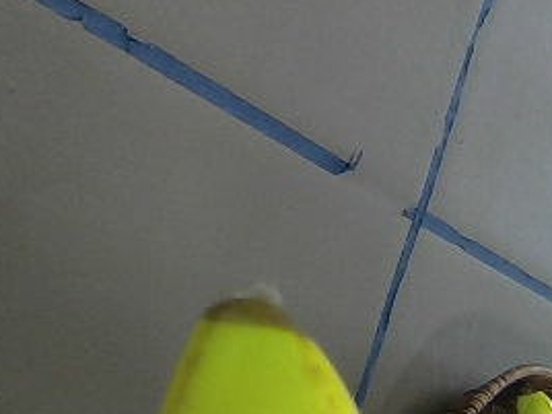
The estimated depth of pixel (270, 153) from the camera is 20 inches.
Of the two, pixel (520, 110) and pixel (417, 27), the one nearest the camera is pixel (417, 27).
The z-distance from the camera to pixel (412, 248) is 24 inches.
